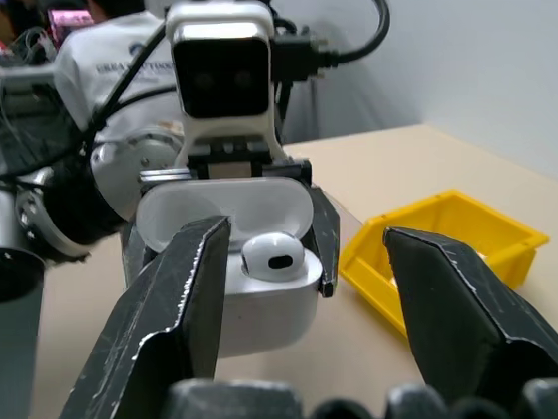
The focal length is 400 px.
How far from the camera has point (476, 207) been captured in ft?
1.596

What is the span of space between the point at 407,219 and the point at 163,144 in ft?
0.963

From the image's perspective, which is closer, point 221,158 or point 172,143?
point 221,158

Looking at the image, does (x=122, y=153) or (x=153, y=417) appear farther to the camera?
(x=122, y=153)

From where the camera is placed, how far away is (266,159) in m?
0.189

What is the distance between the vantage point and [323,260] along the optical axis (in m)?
0.136

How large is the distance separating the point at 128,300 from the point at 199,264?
0.044ft

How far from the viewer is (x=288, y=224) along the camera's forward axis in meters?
0.135

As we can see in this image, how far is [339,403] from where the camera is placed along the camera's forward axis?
0.187 feet

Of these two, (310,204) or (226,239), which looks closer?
(226,239)

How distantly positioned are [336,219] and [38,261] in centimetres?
25.9

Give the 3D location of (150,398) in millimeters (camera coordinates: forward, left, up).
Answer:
(62, 20, -29)

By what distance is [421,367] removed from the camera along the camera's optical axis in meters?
0.084

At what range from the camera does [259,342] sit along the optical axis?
132 millimetres

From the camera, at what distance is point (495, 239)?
1.550ft

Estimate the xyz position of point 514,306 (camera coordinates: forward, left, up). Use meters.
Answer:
(0.064, -0.038, -0.016)

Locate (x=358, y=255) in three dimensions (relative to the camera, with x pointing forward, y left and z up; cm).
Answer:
(43.0, -8.5, -4.9)

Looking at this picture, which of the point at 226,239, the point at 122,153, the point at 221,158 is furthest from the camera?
the point at 122,153

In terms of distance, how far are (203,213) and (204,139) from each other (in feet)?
0.213

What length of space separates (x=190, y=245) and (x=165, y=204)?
64 mm

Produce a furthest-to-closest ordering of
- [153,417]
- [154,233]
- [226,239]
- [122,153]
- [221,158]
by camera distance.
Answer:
[122,153] > [221,158] > [154,233] > [226,239] > [153,417]

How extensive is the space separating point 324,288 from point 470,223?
0.426 meters

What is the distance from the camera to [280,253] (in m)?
0.118
